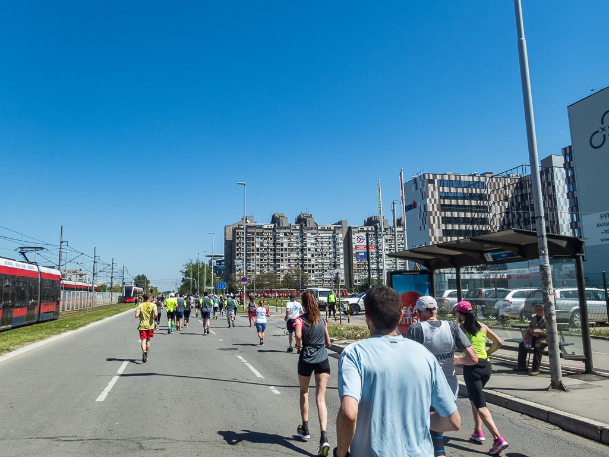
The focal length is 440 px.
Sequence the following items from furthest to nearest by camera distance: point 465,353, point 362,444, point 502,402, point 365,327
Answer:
point 365,327
point 502,402
point 465,353
point 362,444

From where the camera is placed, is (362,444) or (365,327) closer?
(362,444)

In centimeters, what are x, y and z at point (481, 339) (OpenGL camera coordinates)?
(224, -141, -562)

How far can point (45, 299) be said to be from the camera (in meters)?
28.5

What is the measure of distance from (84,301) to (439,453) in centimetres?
6158

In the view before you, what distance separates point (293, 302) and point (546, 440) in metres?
7.98

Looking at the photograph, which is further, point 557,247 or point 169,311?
point 169,311

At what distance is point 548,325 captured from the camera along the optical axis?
852 cm

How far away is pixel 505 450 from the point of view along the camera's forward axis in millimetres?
5383

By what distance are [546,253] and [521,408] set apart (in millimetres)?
3157

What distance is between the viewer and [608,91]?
44.0m

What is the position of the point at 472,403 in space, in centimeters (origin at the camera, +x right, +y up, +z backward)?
(208, -217, -550)

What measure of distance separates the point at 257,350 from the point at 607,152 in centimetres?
4426

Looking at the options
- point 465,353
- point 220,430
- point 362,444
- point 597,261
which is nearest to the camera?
point 362,444

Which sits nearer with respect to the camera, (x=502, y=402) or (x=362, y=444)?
(x=362, y=444)

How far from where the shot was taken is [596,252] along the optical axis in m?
43.4

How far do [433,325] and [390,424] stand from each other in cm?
252

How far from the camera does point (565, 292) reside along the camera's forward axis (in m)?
10.5

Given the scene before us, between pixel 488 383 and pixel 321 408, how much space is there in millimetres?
5172

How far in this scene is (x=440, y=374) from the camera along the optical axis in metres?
2.60

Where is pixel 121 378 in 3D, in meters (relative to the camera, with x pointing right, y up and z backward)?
(-3.98, -3.27, -9.66)

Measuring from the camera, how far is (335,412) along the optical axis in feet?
22.9

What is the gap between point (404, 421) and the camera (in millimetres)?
2408
